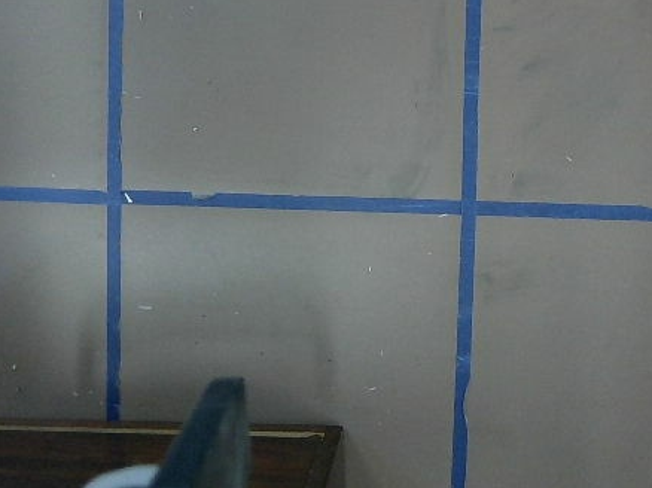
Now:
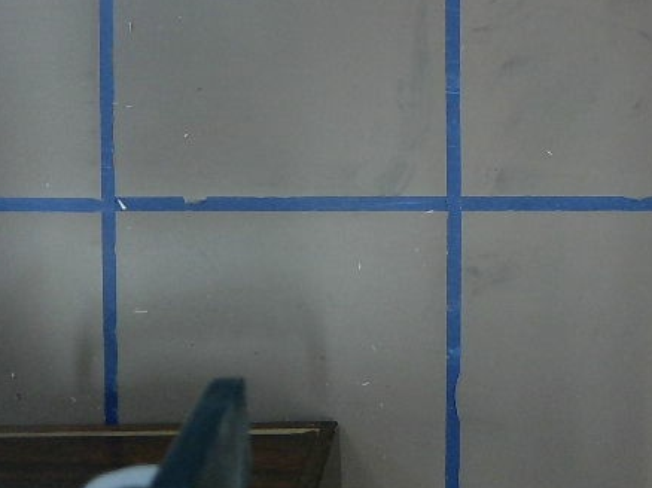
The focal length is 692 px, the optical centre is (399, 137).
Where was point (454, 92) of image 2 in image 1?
[473, 94]
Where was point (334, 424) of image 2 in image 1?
[339, 429]
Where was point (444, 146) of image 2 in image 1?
[460, 148]
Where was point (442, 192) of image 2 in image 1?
[457, 196]
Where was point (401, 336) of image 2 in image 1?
[410, 342]
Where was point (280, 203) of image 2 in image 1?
[290, 201]
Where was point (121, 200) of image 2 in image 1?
[127, 193]
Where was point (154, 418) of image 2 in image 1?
[156, 416]
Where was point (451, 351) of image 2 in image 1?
[461, 359]
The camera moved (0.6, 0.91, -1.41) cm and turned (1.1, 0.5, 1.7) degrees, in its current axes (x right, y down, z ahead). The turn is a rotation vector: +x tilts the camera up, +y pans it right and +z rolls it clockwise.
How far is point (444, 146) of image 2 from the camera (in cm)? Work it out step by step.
Match in image 1: (460, 148)
Lens distortion: small
Corrected for the turn = (460, 148) rotated by (-1.1, -0.5, -1.7) degrees = (454, 160)
Disparity in y = 160 − 146 = 14 px
Pixels from centre = 160 − 137 = 23 px
Depth = (focal length × move down − pixels from centre × move ahead) ÷ disparity = (692 × 0.91 − 23 × (-1.41)) ÷ 14 = (629.72 − (-32.43)) ÷ 14 = 662.15 ÷ 14 = 47.3 cm
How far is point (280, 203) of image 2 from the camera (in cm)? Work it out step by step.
Match in image 1: (290, 201)
Lens distortion: small
Corrected for the turn = (290, 201) rotated by (-1.1, -0.5, -1.7) degrees = (286, 218)
Disparity in y = 218 − 203 = 15 px
Pixels from centre = 218 − 137 = 81 px
Depth = (focal length × move down − pixels from centre × move ahead) ÷ disparity = (692 × 0.91 − 81 × (-1.41)) ÷ 15 = (629.72 − (-114.21)) ÷ 15 = 743.93 ÷ 15 = 49.6 cm
